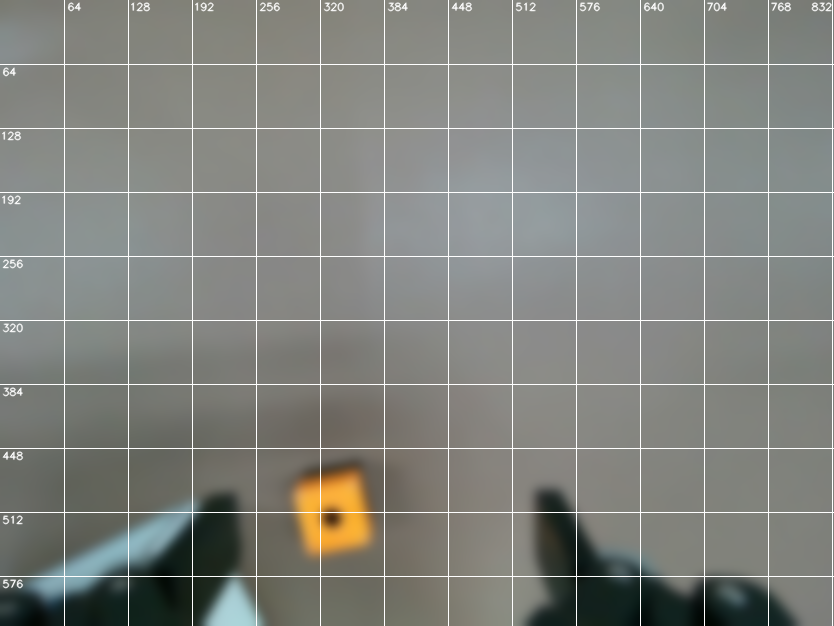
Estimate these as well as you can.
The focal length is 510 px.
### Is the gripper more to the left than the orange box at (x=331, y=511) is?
nope

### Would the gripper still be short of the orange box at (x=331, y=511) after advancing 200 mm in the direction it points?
yep

